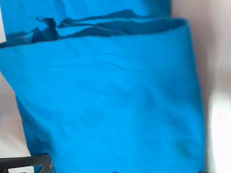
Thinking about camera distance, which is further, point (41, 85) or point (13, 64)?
point (13, 64)

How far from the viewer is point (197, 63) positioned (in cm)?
10.8

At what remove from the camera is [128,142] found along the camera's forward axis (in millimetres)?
155

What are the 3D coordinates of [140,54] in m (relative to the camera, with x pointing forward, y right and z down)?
(0.120, 0.014, -0.016)

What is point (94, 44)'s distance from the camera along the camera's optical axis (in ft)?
0.452

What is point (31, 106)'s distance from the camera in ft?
0.851

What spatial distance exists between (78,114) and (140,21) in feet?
0.323

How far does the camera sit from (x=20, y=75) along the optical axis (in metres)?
0.244

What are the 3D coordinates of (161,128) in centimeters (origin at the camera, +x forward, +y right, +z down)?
(13.4, 2.8, 2.3)

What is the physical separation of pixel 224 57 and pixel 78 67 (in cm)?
9.7

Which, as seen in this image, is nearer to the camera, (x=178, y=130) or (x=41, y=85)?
(x=178, y=130)

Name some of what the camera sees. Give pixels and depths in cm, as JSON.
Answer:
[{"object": "shirt", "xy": [99, 85], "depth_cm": 15.2}]

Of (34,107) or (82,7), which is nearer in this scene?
(82,7)

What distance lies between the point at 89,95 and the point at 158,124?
0.056 meters

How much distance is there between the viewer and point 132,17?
4.69 inches

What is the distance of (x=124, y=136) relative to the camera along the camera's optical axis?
0.510 ft

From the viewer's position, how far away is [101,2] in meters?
0.130
